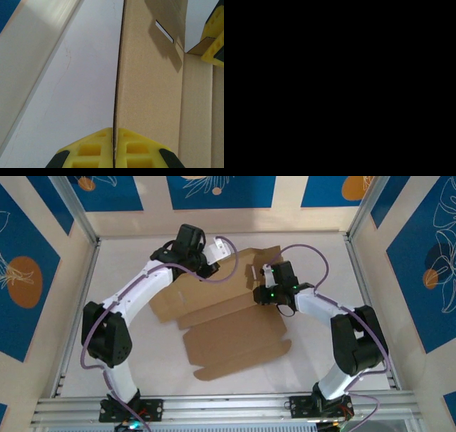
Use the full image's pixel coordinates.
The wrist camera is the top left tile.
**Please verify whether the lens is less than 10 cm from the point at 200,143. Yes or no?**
No

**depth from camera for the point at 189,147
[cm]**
20.4 cm

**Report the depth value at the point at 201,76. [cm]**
22.2 cm

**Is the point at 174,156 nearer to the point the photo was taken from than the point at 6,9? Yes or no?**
Yes

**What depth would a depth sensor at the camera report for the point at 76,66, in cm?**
37.7 cm

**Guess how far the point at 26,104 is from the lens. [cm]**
39.8 cm

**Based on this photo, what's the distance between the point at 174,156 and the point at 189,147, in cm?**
18.3 cm

